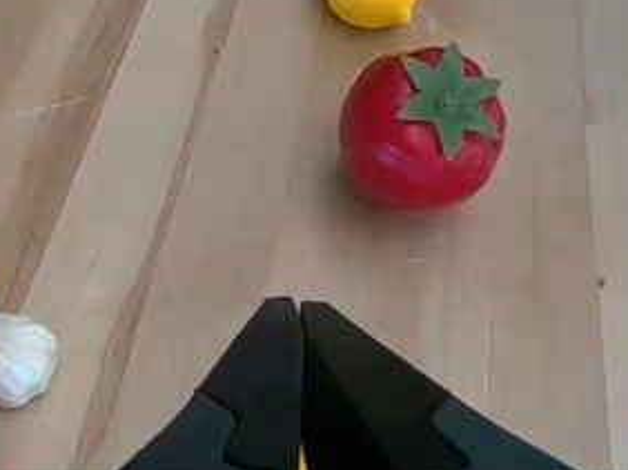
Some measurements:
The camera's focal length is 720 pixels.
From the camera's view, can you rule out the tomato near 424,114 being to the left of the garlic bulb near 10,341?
yes

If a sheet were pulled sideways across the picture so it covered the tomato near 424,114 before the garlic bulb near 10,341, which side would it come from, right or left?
right

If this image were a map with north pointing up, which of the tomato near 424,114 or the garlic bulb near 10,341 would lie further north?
the tomato

